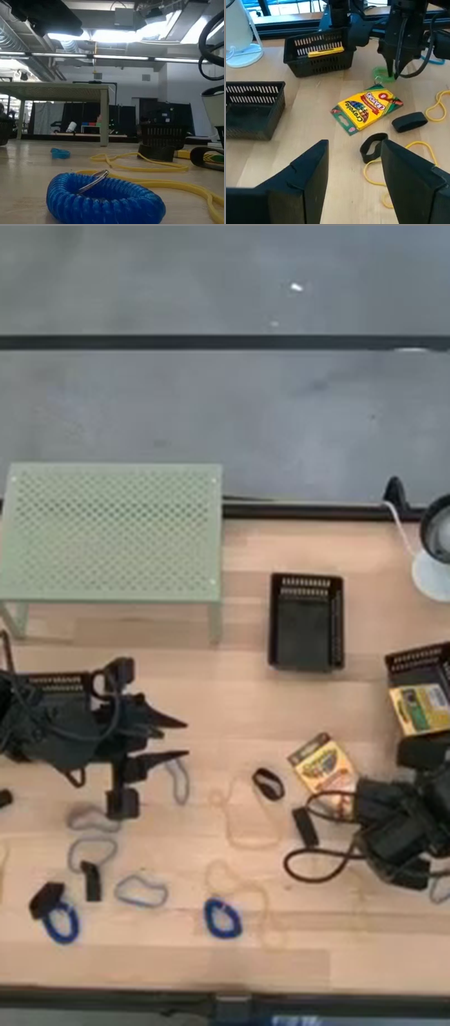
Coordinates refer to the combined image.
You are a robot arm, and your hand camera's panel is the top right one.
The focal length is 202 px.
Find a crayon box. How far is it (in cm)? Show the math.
Location: (366, 109)
Endpoints: (338, 123), (390, 92)
Apparent span = √((390 − 338)² + (123 − 92)²) = 61 px
Physical span ≈ 11.6 cm
Depth = focal length × physical span / apparent span = 202 × 11.6 / 61 = 38.4 cm
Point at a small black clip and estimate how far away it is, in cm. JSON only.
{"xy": [408, 121], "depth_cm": 32.5}
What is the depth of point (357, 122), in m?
0.346
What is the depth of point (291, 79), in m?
0.468
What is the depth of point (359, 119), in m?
0.351
